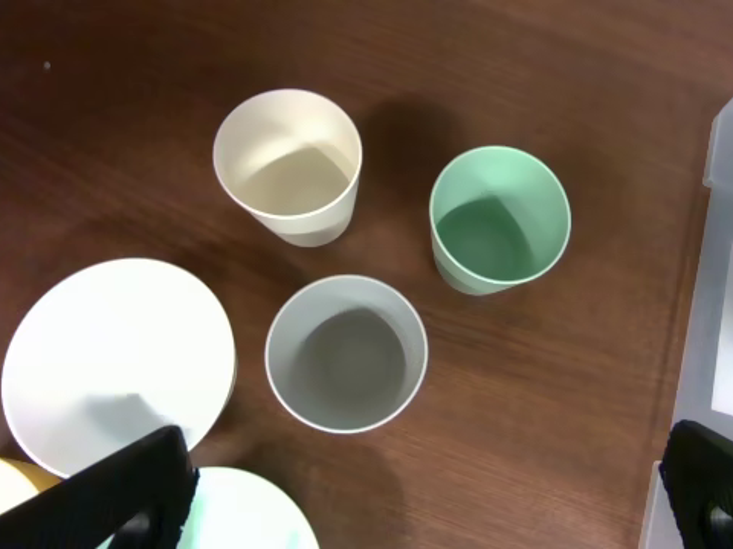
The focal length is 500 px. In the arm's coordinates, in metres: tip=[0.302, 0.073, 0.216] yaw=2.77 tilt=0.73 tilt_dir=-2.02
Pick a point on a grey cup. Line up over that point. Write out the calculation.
Grey cup: pixel (347, 353)
Where the gripper would land: (405, 425)
Error right in the picture ≈ -0.039 m
Error up in the picture ≈ 0.045 m
Picture right, in the arm's axes = (cos(yaw), sin(yaw)) = (cos(2.77), sin(2.77)) = (-0.932, 0.363)
Picture up, in the arm's axes = (-sin(yaw), cos(yaw)) = (-0.363, -0.932)
Move = error right × picture right + error up × picture up = -0.039 × (-0.932, 0.363) + 0.045 × (-0.363, -0.932) = (0.020, -0.056) m
Goal = tip + move = (0.302, 0.073) + (0.020, -0.056) = (0.322, 0.017) m
Distance to move = √(0.020² + (-0.056)²) = 0.059 m
Lined up to begin with (within 0.02 m)? 0.059 ≥ 0.02, so no
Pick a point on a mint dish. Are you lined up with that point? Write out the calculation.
Mint dish: pixel (249, 520)
Where the gripper would land: (405, 425)
Error right in the picture ≈ -0.092 m
Error up in the picture ≈ -0.056 m
Picture right, in the arm's axes = (cos(yaw), sin(yaw)) = (cos(2.77), sin(2.77)) = (-0.932, 0.363)
Picture up, in the arm's axes = (-sin(yaw), cos(yaw)) = (-0.363, -0.932)
Move = error right × picture right + error up × picture up = -0.092 × (-0.932, 0.363) + (-0.056) × (-0.363, -0.932) = (0.106, 0.019) m
Goal = tip + move = (0.302, 0.073) + (0.106, 0.019) = (0.408, 0.092) m
Distance to move = √(0.106² + 0.019²) = 0.108 m
Lined up (within 0.02 m)? 0.108 ≥ 0.02, so no
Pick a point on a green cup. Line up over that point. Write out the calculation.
Green cup: pixel (500, 218)
Where the gripper would land: (405, 425)
Error right in the picture ≈ 0.061 m
Error up in the picture ≈ 0.138 m
Picture right, in the arm's axes = (cos(yaw), sin(yaw)) = (cos(2.77), sin(2.77)) = (-0.932, 0.363)
Picture up, in the arm's axes = (-sin(yaw), cos(yaw)) = (-0.363, -0.932)
Move = error right × picture right + error up × picture up = 0.061 × (-0.932, 0.363) + 0.138 × (-0.363, -0.932) = (-0.107, -0.106) m
Goal = tip + move = (0.302, 0.073) + (-0.107, -0.106) = (0.195, -0.033) m
Distance to move = √((-0.107)² + (-0.106)²) = 0.151 m
Lined up to begin with (within 0.02 m)? 0.151 ≥ 0.02, so no
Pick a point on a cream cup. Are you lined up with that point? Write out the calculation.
Cream cup: pixel (287, 165)
Where the gripper would land: (405, 425)
Error right in the picture ≈ -0.082 m
Error up in the picture ≈ 0.162 m
Picture right, in the arm's axes = (cos(yaw), sin(yaw)) = (cos(2.77), sin(2.77)) = (-0.932, 0.363)
Picture up, in the arm's axes = (-sin(yaw), cos(yaw)) = (-0.363, -0.932)
Move = error right × picture right + error up × picture up = -0.082 × (-0.932, 0.363) + 0.162 × (-0.363, -0.932) = (0.018, -0.181) m
Goal = tip + move = (0.302, 0.073) + (0.018, -0.181) = (0.320, -0.108) m
Distance to move = √(0.018² + (-0.181)²) = 0.182 m
Lined up (within 0.02 m)? 0.182 ≥ 0.02, so no
